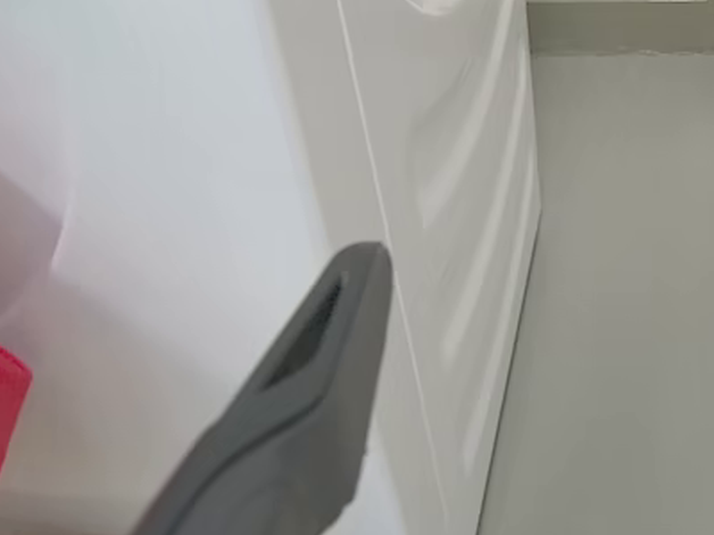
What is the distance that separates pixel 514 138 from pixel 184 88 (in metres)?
0.362

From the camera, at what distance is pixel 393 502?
383 millimetres

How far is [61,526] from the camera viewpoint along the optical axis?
0.466 meters

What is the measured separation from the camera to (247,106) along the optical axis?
0.857 ft

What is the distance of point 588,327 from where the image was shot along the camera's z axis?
26.19 inches

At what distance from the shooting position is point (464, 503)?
19.39 inches

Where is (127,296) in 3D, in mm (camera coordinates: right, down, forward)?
(-80, 9, 337)

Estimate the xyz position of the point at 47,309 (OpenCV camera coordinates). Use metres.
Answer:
(-0.112, 0.013, 0.355)

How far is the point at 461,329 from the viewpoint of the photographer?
462 millimetres

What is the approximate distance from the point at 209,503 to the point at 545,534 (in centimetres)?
51.8

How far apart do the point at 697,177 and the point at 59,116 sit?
62.7 cm

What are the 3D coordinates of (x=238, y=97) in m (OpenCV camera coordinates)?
(-0.035, -0.050, 0.260)

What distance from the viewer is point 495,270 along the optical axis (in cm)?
54.1

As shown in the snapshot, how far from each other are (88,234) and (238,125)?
82 mm

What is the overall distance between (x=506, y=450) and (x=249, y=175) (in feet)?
1.245

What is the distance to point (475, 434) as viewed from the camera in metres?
0.512

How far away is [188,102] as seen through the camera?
10.49 inches
